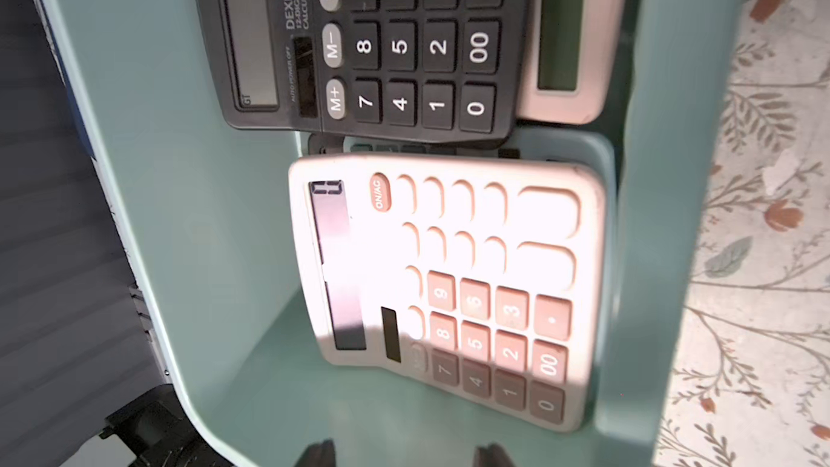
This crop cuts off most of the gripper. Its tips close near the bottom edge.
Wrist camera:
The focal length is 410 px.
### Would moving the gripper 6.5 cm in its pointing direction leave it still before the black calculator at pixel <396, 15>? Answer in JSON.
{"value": true}

